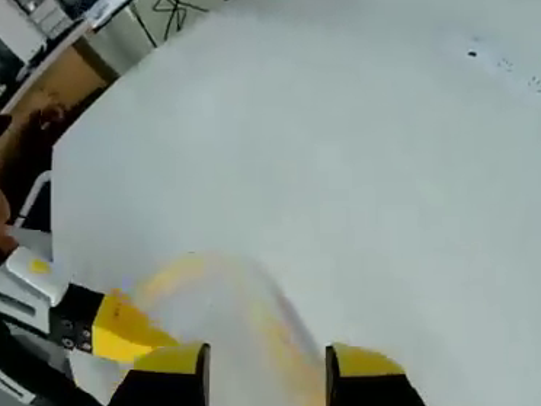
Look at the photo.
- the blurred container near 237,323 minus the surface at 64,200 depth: -19 centimeters
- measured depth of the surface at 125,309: 12 centimeters
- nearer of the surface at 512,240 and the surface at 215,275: the surface at 512,240
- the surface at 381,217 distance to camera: 23 centimeters
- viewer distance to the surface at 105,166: 41 centimeters
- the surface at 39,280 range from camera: 10 centimeters
